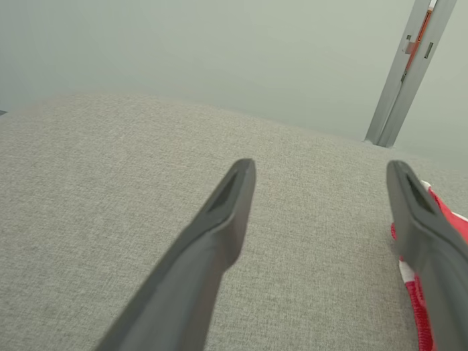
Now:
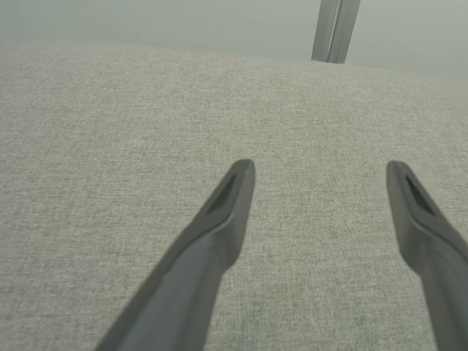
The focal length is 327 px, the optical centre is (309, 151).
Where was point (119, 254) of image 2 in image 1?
[252, 253]
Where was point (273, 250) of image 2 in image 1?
[344, 271]
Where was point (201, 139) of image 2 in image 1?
[297, 191]
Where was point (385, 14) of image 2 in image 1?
[433, 112]
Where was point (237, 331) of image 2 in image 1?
[321, 312]
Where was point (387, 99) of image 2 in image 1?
[428, 184]
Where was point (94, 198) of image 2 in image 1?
hidden
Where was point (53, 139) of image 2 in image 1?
[206, 175]
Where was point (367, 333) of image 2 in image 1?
[402, 334]
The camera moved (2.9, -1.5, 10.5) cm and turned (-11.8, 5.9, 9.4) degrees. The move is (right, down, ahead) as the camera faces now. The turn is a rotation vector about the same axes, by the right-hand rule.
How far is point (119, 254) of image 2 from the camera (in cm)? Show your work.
Match in image 1: (252, 253)
Lens distortion: small
Corrected for the turn = (252, 253) rotated by (11.8, -5.9, -9.4) degrees = (232, 195)
Shift in x = 232 - 119 = 113 px
Pixels from centre = 232 - 309 = -77 px
Depth = (focal length * move right - pixels from centre * move ahead) / shift = (327 * 2.9 - (-77) * 10.5) / 113 = (948.3 - (-808.5)) / 113 = 1756.8 / 113 = 15.5 cm
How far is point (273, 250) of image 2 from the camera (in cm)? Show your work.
Match in image 1: (344, 271)
Lens distortion: small
Corrected for the turn = (344, 271) rotated by (11.8, -5.9, -9.4) degrees = (322, 194)
Shift in y = 194 - 250 = -56 px
Pixels from centre = 194 - 151 = 43 px
Depth = (focal length * move down - pixels from centre * move ahead) / shift = (327 * (-1.5) - 43 * 10.5) / (-56) = (-490.5 - 451.5) / (-56) = -942 / (-56) = 16.8 cm
